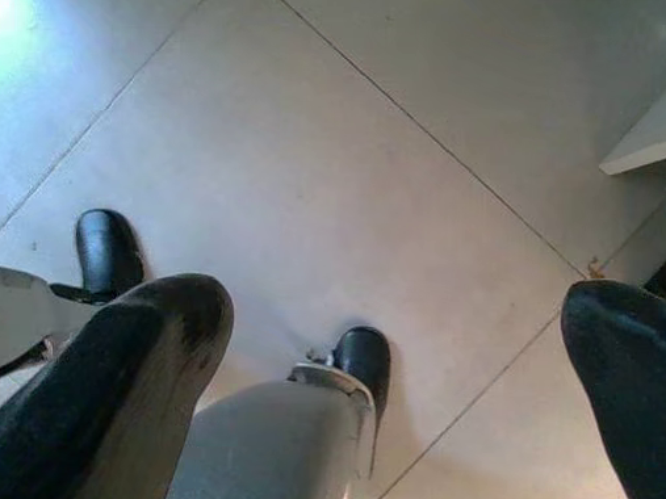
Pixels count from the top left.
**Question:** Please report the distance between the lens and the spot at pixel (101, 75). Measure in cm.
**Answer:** around 64.7 centimetres

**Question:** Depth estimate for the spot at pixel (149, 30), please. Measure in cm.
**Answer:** around 64.0 centimetres

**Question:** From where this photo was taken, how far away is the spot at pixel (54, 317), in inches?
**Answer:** around 17.6 inches

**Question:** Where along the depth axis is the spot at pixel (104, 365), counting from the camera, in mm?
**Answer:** around 65 millimetres

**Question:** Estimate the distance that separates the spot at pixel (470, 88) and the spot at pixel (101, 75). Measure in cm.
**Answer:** around 43.8 centimetres

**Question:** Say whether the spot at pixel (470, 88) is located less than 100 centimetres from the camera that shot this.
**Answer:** yep

